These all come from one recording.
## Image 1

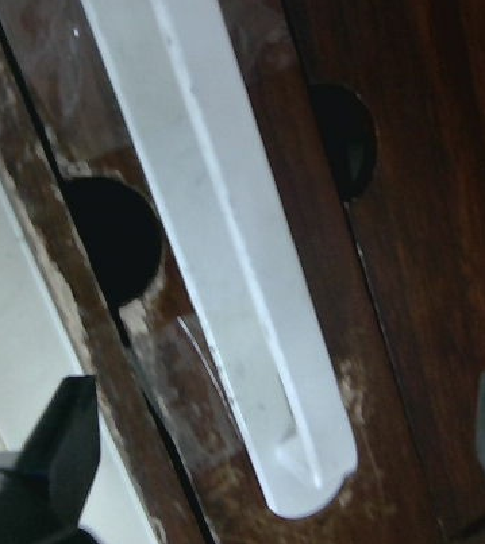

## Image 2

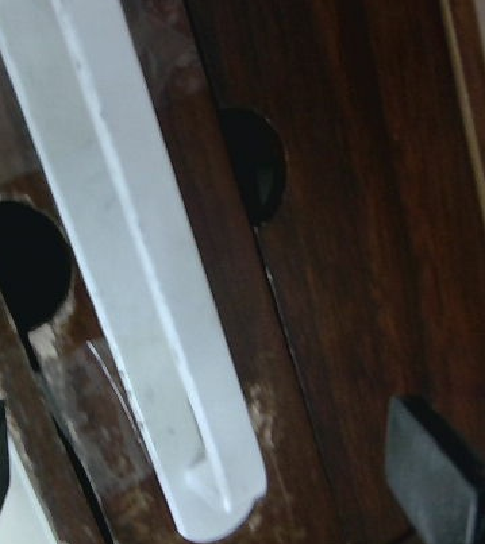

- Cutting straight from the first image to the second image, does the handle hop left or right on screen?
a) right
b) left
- b) left
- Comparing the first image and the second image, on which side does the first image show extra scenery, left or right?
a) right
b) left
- b) left
